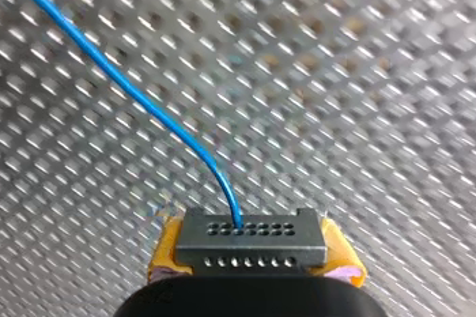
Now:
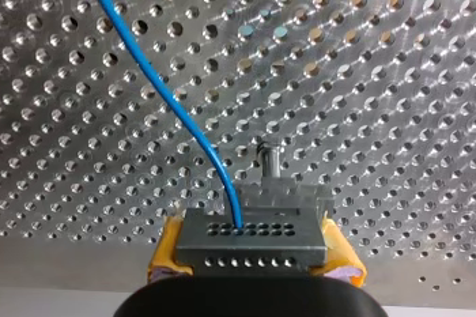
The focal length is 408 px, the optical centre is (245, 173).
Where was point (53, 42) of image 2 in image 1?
[56, 239]
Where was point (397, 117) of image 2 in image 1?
hidden
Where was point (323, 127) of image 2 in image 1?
hidden
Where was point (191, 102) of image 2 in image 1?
hidden
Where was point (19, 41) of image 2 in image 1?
[30, 239]
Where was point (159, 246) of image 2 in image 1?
on the gripper
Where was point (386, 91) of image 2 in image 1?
hidden
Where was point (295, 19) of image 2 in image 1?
hidden
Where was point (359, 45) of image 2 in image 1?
hidden
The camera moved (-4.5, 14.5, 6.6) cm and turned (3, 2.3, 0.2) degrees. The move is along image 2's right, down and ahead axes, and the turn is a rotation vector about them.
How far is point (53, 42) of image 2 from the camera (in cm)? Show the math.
Same point in image 1: (56, 239)
Lens distortion: small
With the camera's turn undone = (56, 239) rotated by (-3, -2.3, -0.2) degrees = (34, 263)
Disparity in y = 263 − 42 = 221 px
Pixels from centre = 263 − 173 = 90 px
Depth = (focal length × move down − pixels from centre × move ahead) / disparity = (408 × 14.5 − 90 × 6.6) / 221 = (5916 − 594) / 221 = 5322 / 221 = 24.1 cm
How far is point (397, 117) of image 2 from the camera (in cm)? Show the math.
Same point in image 1: hidden, so can't triangulate
Depth ≈ 26.4 cm
